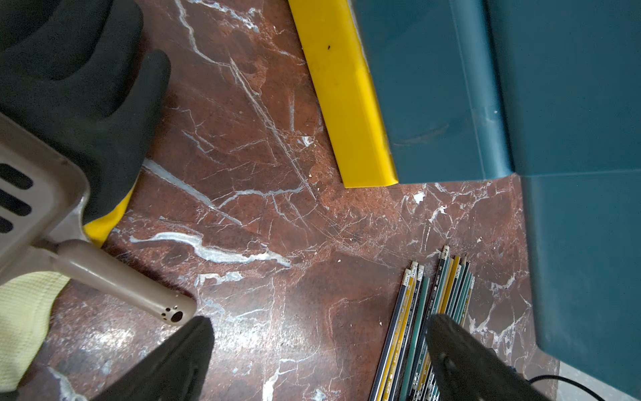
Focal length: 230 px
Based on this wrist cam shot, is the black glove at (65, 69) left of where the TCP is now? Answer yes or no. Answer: yes
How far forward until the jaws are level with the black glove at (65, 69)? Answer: 8.8 centimetres
